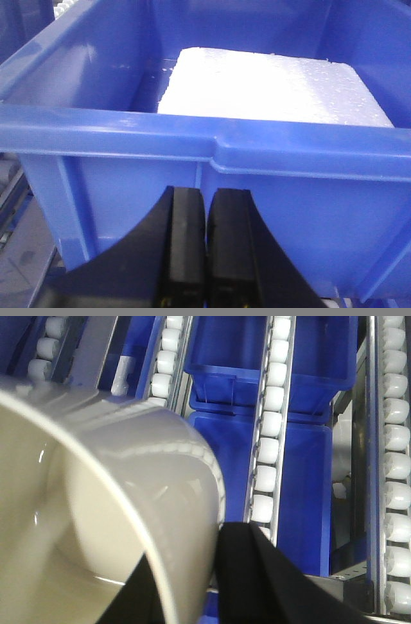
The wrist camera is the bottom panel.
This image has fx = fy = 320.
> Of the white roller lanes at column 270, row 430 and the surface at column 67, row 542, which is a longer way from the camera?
the white roller lanes at column 270, row 430
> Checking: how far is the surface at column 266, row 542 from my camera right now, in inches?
4in
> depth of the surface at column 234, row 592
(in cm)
8cm
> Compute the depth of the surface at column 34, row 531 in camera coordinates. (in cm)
16cm
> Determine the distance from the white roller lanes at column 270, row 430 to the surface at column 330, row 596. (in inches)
13in
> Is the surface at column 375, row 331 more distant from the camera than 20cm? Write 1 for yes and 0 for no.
1
